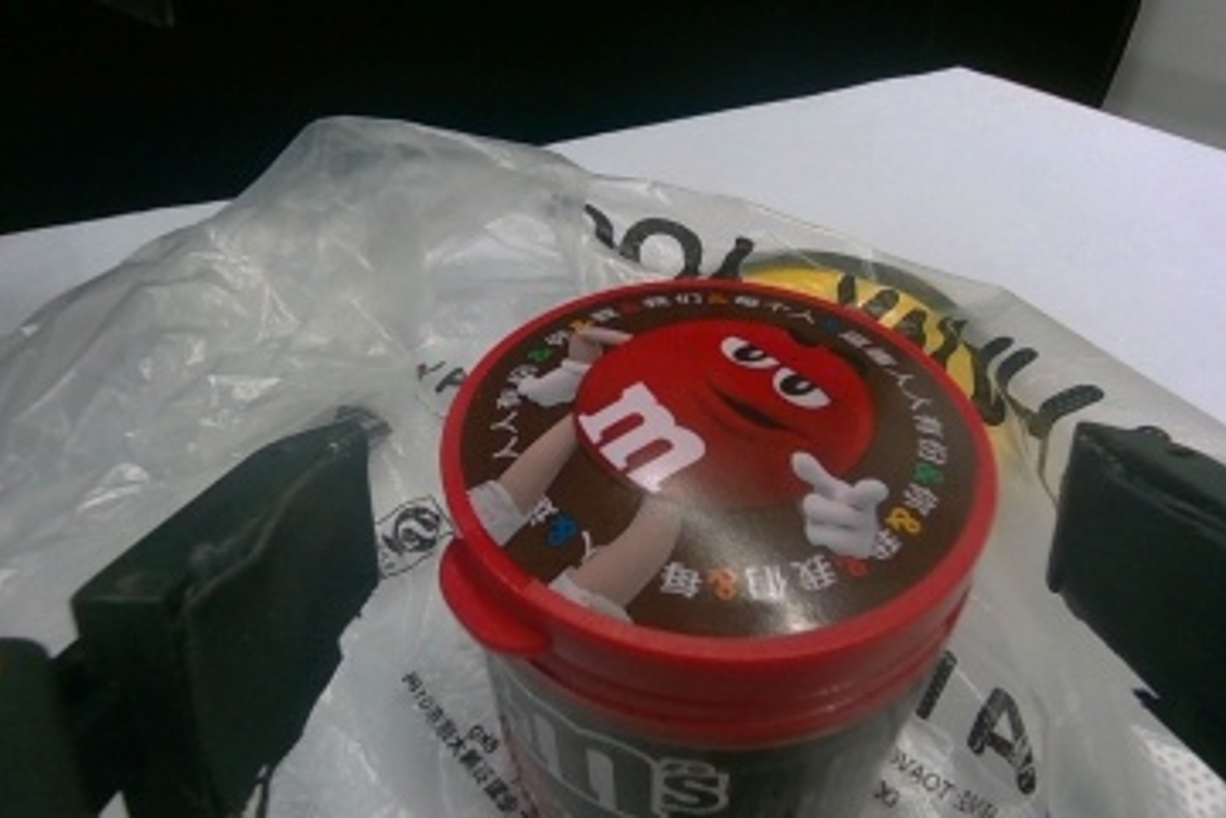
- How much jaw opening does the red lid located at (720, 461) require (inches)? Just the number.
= 2.2
